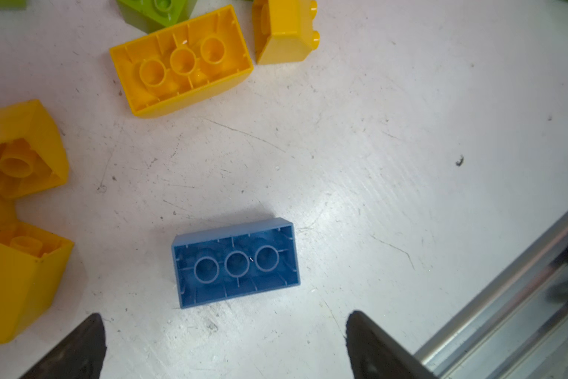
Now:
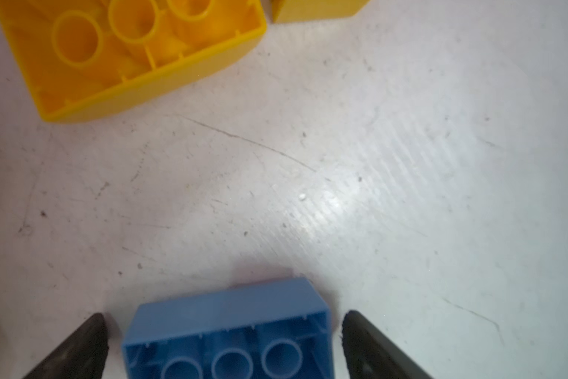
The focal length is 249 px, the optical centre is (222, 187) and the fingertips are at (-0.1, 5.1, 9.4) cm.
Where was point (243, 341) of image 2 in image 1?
[243, 247]
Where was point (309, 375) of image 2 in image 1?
[282, 269]
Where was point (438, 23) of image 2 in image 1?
[353, 65]
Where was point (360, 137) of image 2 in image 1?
[311, 131]
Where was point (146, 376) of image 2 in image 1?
[184, 270]
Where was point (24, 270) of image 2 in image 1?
[98, 215]
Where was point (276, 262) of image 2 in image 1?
[262, 211]
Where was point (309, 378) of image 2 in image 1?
[282, 271]
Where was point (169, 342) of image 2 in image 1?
[198, 246]
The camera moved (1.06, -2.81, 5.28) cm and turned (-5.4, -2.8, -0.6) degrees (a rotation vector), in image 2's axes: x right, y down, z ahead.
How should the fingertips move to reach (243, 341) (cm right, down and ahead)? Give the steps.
Same point in image 1: (243, 247)
Lens distortion: small
Without the rotation = (243, 247) rotated by (5.4, 2.8, 0.6) degrees = (254, 223)
Parallax in y = 223 − 341 = -118 px
Pixels from centre = 223 − 187 = 36 px
Depth = (focal length × move down − pixels from centre × move ahead) ÷ parallax = (249 × (-2.81) − 36 × 5.28) ÷ (-118) = (-699.69 − 190.08) ÷ (-118) = -889.77 ÷ (-118) = 7.5 cm
Right of the camera ≈ 0.7 cm
Down from the camera ≈ 4.3 cm
From the fingertips = (right, down, depth) − fingertips = (0.7, 4.3, 7.5) − (-0.1, 5.1, 9.4) = (0.8, -0.8, -1.9) cm
Between the fingers? maybe
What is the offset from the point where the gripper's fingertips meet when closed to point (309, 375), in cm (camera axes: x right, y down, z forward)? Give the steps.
Same point in image 1: (282, 269)
Lens distortion: small
Without the rotation = (282, 269) rotated by (5.4, 2.8, 0.6) degrees = (293, 245)
Parallax in y = 245 − 375 = -130 px
Pixels from centre = 245 − 187 = 58 px
Depth = (focal length × move down − pixels from centre × move ahead) ÷ parallax = (249 × (-2.81) − 58 × 5.28) ÷ (-130) = (-699.69 − 306.24) ÷ (-130) = -1005.93 ÷ (-130) = 7.7 cm
Right of the camera ≈ 2.7 cm
Down from the camera ≈ 5.5 cm
From the fingertips = (right, down, depth) − fingertips = (2.7, 5.5, 7.7) − (-0.1, 5.1, 9.4) = (2.8, 0.4, -1.7) cm
Between the fingers? maybe
